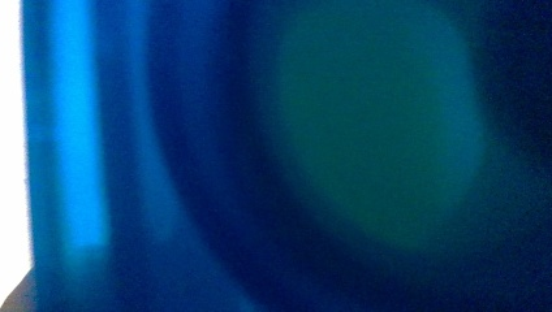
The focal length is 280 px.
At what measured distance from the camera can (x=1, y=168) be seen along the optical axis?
218 mm

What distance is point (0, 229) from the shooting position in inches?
8.50
